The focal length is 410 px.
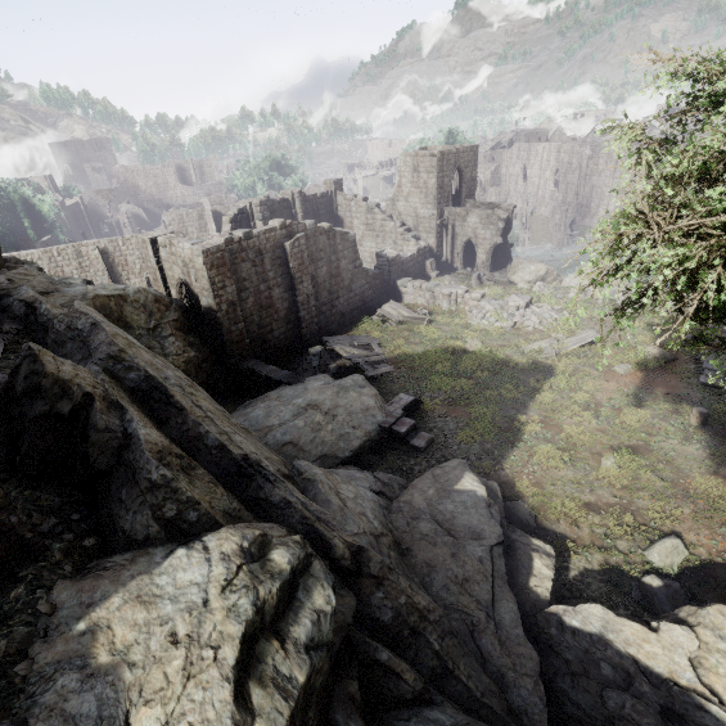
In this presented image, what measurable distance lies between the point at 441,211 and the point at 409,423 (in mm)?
26927

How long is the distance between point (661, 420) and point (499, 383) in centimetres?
628

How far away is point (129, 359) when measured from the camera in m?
9.89

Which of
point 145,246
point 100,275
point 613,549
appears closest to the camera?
point 613,549

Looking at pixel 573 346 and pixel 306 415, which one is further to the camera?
pixel 573 346

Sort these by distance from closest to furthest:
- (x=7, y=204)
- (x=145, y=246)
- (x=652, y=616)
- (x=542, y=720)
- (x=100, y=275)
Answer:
(x=542, y=720), (x=652, y=616), (x=145, y=246), (x=100, y=275), (x=7, y=204)

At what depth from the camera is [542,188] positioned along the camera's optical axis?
63914 millimetres

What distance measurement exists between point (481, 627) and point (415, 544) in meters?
2.37

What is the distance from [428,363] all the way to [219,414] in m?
12.6

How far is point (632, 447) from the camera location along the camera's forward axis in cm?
1431

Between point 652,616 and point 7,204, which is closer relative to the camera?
point 652,616

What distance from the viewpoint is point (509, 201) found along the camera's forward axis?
7307 cm

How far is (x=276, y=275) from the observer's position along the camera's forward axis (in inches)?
894

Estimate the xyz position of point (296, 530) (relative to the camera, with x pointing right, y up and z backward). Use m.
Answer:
(-1.17, -2.93, -7.11)

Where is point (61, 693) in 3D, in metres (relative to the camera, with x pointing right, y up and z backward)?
(-2.85, -3.12, -3.79)

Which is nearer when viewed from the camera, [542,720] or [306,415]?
[542,720]

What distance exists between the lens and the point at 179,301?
1925cm

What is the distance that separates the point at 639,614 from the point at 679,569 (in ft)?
5.92

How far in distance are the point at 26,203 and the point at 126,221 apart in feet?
74.7

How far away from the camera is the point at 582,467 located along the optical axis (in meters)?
13.8

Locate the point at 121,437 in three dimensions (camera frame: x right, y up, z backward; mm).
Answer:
(-3865, -1197, -6553)

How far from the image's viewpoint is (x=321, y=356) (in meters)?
22.8

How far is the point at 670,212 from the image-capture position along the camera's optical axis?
594cm
